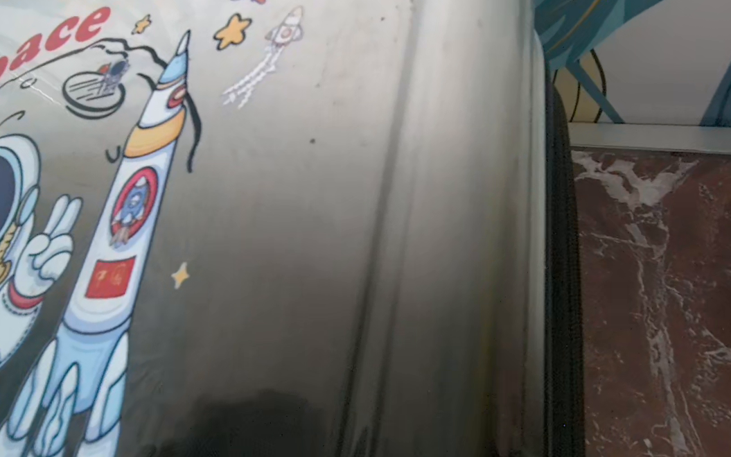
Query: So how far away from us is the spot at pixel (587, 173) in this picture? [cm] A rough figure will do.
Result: 35 cm
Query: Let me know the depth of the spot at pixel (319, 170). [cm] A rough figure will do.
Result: 12 cm
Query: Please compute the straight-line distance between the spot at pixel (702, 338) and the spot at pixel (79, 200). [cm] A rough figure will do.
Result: 32 cm
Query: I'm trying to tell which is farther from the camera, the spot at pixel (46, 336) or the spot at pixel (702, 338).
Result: the spot at pixel (702, 338)
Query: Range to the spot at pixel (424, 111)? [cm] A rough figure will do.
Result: 11 cm
